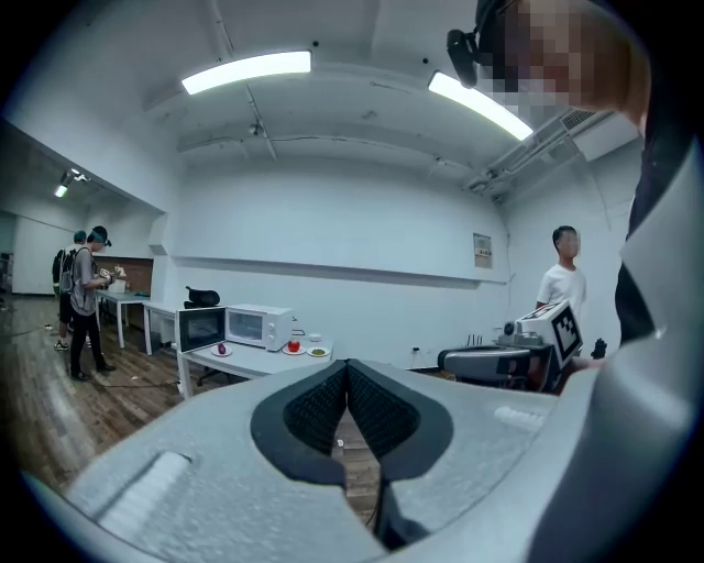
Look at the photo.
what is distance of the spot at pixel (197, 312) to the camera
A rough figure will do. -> The camera is 78 cm from the spot at pixel (197, 312).
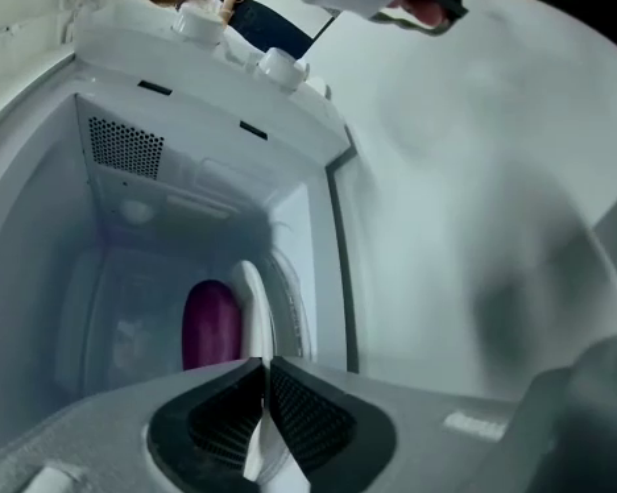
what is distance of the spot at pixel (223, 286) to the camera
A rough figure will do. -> The camera is 15 cm from the spot at pixel (223, 286).
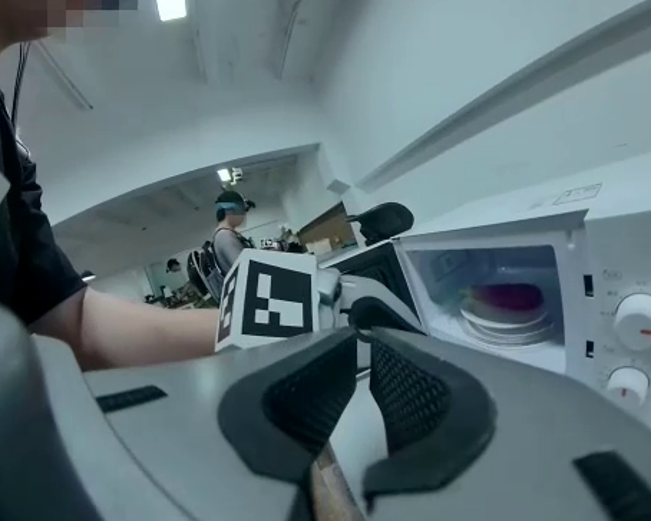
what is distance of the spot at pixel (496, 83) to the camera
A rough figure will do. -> The camera is 65 cm from the spot at pixel (496, 83).
